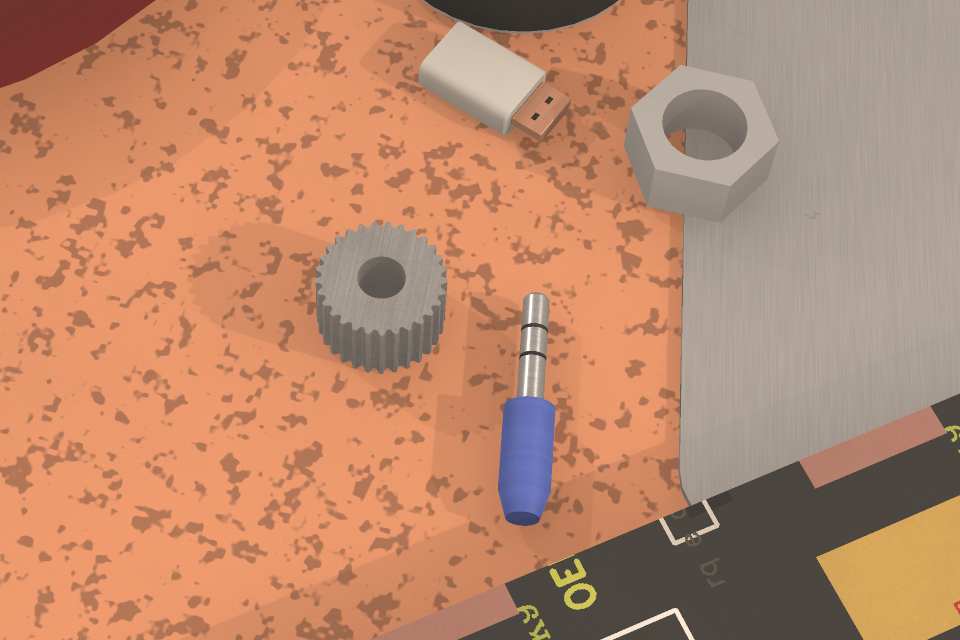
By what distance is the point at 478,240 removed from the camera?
0.527 metres

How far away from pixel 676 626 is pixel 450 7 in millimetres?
181

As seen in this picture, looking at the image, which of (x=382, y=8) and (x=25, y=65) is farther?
(x=382, y=8)

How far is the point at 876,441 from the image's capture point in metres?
0.480

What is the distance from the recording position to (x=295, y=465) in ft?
1.623

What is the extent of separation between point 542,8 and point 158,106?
10.0 centimetres

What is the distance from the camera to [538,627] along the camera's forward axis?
0.454 meters

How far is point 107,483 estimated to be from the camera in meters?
0.490

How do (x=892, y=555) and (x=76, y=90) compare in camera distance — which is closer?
(x=892, y=555)

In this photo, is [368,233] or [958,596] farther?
[368,233]

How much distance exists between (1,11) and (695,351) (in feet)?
0.637

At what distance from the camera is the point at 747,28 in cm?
56.0

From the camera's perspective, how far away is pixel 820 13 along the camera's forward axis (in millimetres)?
564

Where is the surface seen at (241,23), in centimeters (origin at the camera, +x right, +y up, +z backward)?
(-6.2, 7.7, -55.6)

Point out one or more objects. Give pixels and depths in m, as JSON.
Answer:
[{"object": "nut", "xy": [710, 112], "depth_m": 0.537}, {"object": "plug", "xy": [492, 84], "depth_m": 0.538}]

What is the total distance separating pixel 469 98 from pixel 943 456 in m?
0.149

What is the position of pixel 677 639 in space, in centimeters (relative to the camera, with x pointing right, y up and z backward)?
(4.2, -6.8, -45.4)

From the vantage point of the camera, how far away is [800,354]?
0.513 metres
